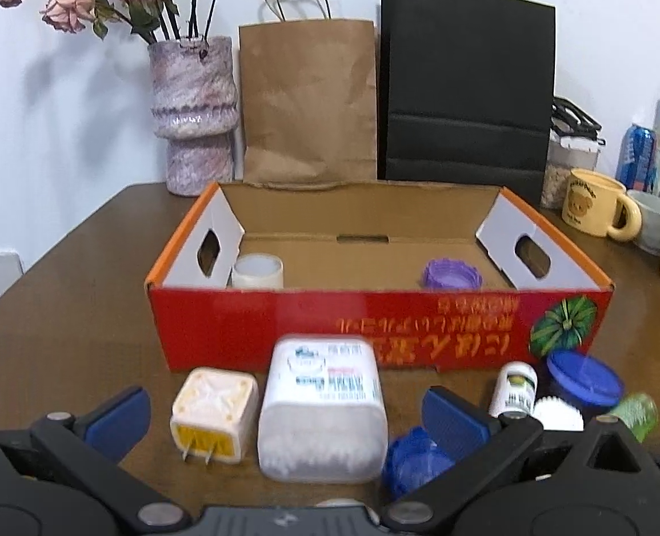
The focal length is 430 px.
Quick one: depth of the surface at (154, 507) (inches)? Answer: 2.2
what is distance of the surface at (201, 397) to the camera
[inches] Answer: 8.7
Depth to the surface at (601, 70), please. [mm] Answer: 621
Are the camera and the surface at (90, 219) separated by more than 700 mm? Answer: nope
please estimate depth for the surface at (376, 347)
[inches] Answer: 11.0
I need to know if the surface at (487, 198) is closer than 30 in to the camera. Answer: yep
